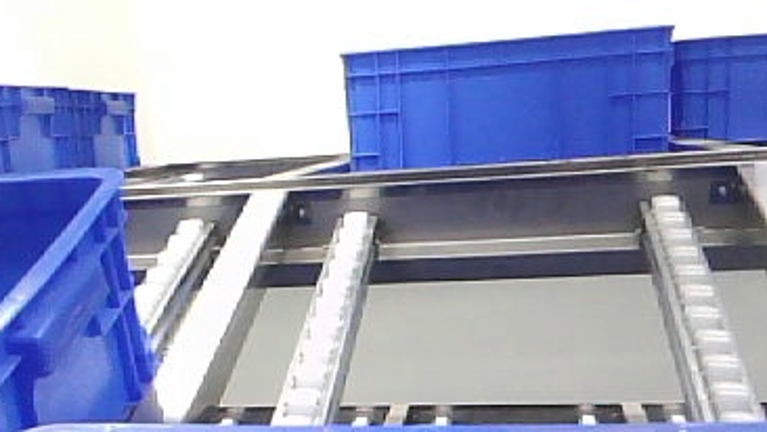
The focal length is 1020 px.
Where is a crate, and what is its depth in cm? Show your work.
Location: (587, 95)
Endpoints: (348, 115), (670, 88)
Apparent span = √((670 − 348)² + (115 − 88)²) = 323 px
True span ≈ 37.4 cm
Distance = focal length × true span / apparent span = 1020 × 37.4 / 323 = 118.1 cm
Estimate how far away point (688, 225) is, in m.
0.890
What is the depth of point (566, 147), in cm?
122.7
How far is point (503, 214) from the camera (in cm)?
96.9
